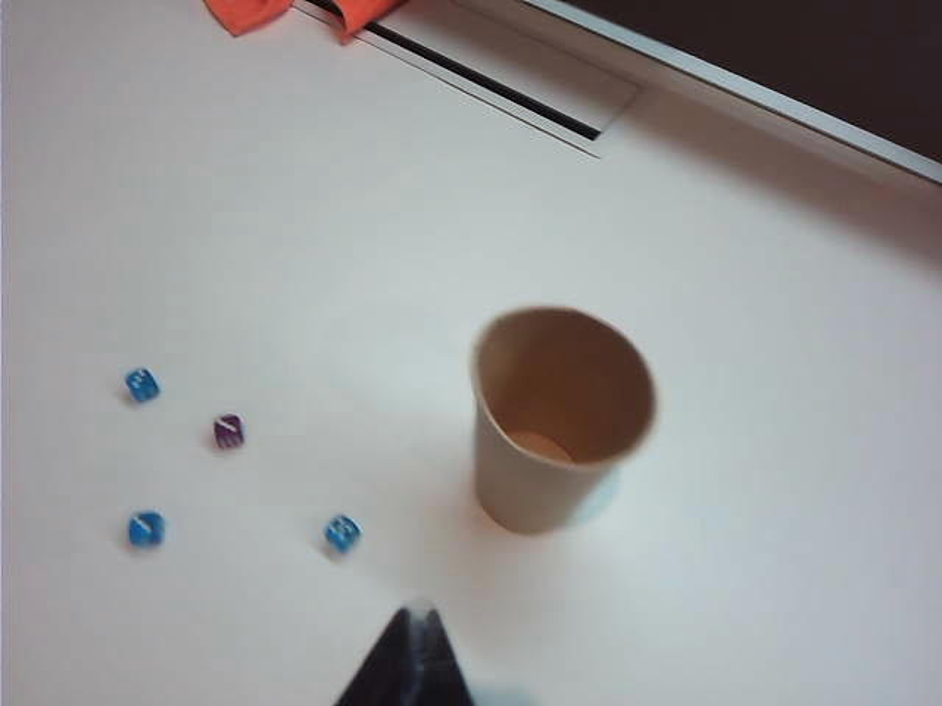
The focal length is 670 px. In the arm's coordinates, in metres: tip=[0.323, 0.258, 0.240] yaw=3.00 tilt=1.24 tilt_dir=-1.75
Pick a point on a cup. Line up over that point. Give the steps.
Cup: pixel (561, 419)
Spot straight below the gripper: below the image
Offset right in the image ≈ 0.064 m
Offset up in the image ≈ 0.153 m
Image right, in the arm's axes = (cos(yaw), sin(yaw)) = (cos(3.00), sin(3.00)) = (-0.990, 0.141)
Image up, in the arm's axes = (-sin(yaw), cos(yaw)) = (-0.141, -0.990)
Move = offset right × image right + offset up × image up = 0.064 × (-0.990, 0.141) + 0.153 × (-0.141, -0.990) = (-0.085, -0.142) m
Target = tip + move = (0.323, 0.258) + (-0.085, -0.142) = (0.238, 0.116) m
Length of the move = √((-0.085)² + (-0.142)²) = 0.165 m
Lined up already (within 0.02 m)? 0.165 ≥ 0.02, so no
